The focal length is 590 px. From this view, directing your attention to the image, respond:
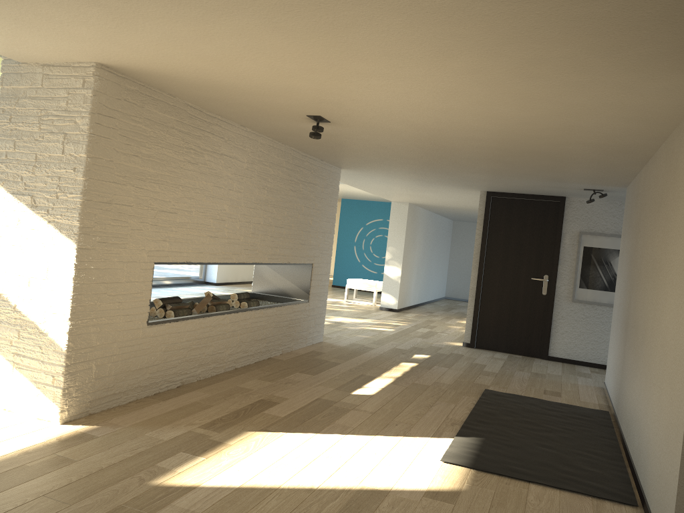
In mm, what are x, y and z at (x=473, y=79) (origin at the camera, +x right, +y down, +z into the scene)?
(612, -784, 2747)

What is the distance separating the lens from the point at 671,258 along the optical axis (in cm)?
293

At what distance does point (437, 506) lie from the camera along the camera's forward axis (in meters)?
2.67

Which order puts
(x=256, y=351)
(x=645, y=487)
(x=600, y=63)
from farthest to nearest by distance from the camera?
1. (x=256, y=351)
2. (x=645, y=487)
3. (x=600, y=63)

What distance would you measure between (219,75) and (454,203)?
22.7ft

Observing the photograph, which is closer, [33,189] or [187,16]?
[187,16]

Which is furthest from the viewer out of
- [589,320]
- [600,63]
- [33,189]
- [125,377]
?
[589,320]

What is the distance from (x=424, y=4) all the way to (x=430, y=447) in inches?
98.1

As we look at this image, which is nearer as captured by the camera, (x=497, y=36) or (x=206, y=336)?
(x=497, y=36)

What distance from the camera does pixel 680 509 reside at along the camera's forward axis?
2.26 metres

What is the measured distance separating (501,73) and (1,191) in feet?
9.14

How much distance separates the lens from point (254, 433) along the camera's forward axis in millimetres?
3385

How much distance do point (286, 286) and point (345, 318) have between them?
2.79 m

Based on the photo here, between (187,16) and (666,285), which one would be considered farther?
(666,285)

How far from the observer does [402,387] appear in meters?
4.89

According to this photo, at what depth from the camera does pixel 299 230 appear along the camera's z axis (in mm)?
5787

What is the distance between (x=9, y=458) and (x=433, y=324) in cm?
719

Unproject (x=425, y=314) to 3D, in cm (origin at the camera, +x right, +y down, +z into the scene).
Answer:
(151, 118, 1070)

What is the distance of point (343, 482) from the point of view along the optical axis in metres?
2.82

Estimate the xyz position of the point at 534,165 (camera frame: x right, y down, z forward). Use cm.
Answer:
(162, -70, 498)

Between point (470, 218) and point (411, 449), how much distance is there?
1024 centimetres

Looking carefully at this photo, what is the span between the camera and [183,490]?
256 centimetres

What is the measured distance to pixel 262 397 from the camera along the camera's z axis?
4.15m
